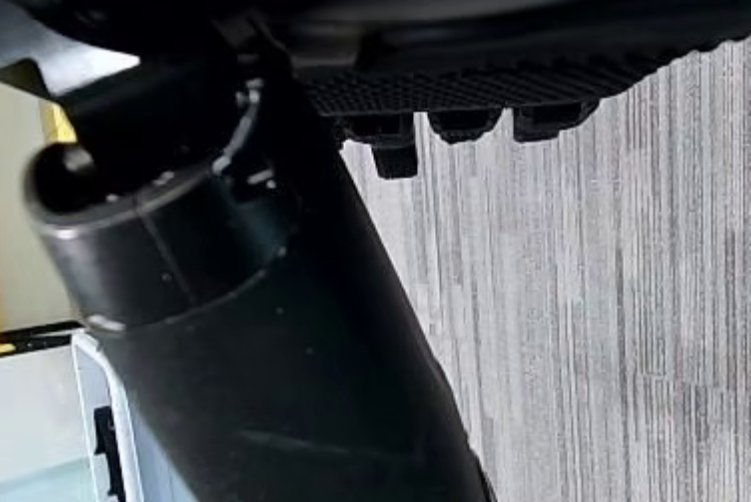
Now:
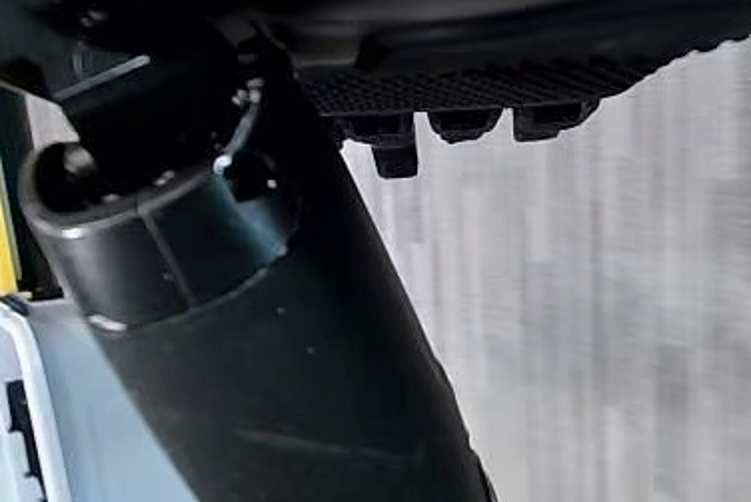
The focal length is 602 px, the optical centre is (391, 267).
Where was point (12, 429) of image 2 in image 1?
[98, 451]
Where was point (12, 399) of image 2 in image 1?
[100, 424]
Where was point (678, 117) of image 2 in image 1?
[701, 177]
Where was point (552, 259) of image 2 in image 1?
[581, 301]
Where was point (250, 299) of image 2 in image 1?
on the gripper
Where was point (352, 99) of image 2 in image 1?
on the gripper
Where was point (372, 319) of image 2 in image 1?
on the gripper
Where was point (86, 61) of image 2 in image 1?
on the gripper
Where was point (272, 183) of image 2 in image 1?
on the gripper
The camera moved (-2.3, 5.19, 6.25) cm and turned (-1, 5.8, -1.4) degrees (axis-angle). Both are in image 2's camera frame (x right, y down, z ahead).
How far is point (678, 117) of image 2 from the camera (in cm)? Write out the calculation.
In image 1: (701, 177)
Lens distortion: small
Without the rotation = (701, 177) rotated by (1, -5.8, 1.4) degrees = (630, 177)
Shift in y = 177 - 117 = 60 px
Pixels from centre = 177 - 267 = -90 px
Depth = (focal length · move down - pixels from centre · move ahead) / shift = (602 · 5.19 - (-90) · 6.25) / 60 = (3124.38 - (-562.5)) / 60 = 3686.88 / 60 = 61.4 cm
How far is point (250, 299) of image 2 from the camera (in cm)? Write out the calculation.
In image 1: it moves with the camera, so can't triangulate
Depth by eye ≈ 6.1 cm
